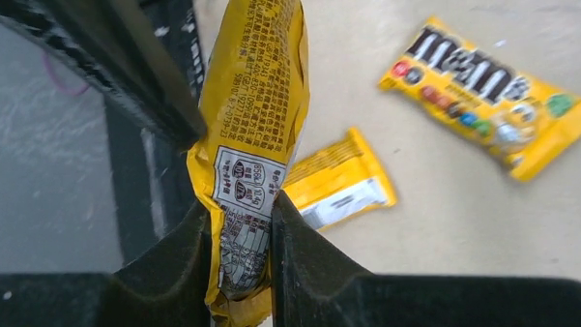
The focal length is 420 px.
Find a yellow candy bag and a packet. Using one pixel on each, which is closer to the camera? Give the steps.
Yellow candy bag: at (254, 101), depth: about 12.2 cm
Packet: at (508, 110), depth: about 27.2 cm
Depths: 12.2 < 27.2
Closer to the camera: yellow candy bag
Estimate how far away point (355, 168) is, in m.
0.312
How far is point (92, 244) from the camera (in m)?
0.408
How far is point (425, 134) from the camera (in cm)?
31.0
